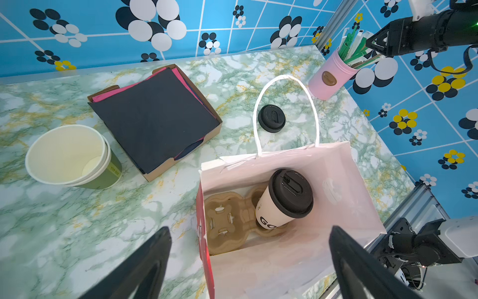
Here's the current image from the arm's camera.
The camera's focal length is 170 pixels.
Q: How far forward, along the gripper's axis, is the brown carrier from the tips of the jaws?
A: around 165 mm
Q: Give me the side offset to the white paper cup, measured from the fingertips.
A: right by 51 mm
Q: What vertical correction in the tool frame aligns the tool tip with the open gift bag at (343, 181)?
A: down by 91 mm
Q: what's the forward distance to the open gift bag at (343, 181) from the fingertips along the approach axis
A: around 154 mm
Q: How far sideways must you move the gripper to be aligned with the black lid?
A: right by 70 mm
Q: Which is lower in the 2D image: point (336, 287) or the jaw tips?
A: point (336, 287)
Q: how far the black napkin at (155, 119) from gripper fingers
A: around 344 mm
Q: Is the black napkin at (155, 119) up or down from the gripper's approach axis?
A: down
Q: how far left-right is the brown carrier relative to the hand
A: left by 44 mm
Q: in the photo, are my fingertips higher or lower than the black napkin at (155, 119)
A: lower
